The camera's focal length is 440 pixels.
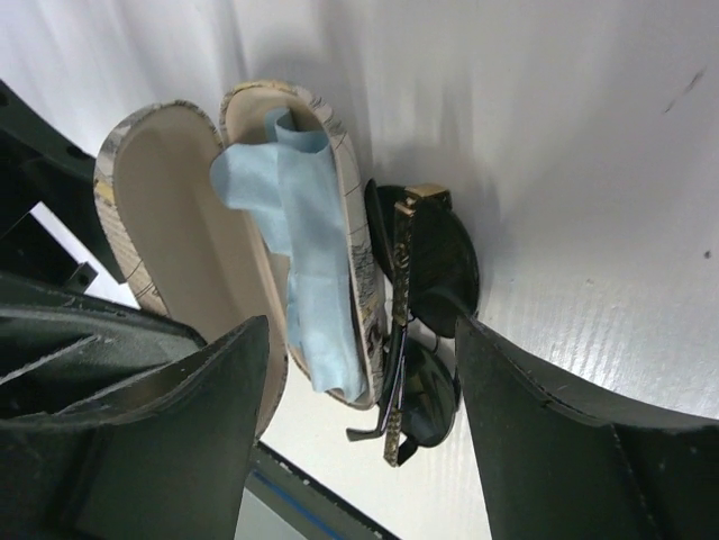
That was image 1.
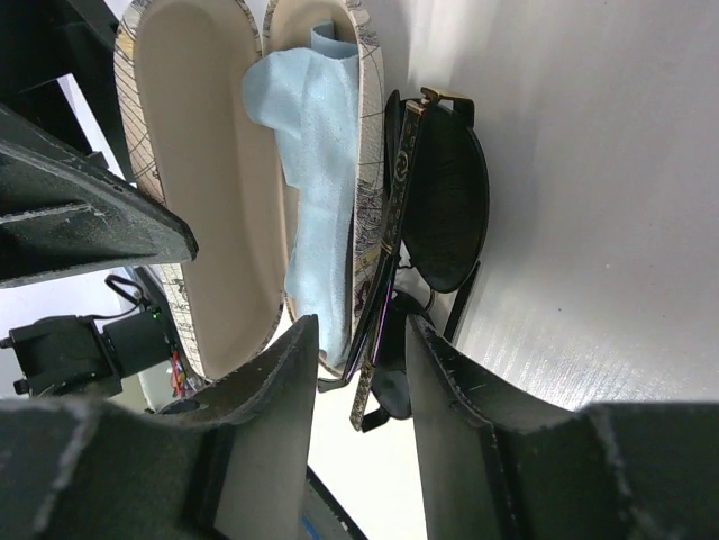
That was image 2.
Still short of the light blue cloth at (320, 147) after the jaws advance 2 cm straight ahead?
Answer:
Yes
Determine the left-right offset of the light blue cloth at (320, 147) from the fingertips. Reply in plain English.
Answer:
To line the gripper up with the light blue cloth at (320, 147), it needs to move 1.3 cm left.
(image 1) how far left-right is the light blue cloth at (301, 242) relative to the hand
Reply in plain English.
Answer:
Centering the tool tip on the light blue cloth at (301, 242) calls for a sideways translation of 2.3 cm left.
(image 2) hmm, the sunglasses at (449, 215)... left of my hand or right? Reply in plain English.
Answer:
To reach the sunglasses at (449, 215), the hand has to go right.
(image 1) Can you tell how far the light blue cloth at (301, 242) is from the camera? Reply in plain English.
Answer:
The z-distance from the camera to the light blue cloth at (301, 242) is 17.0 cm.
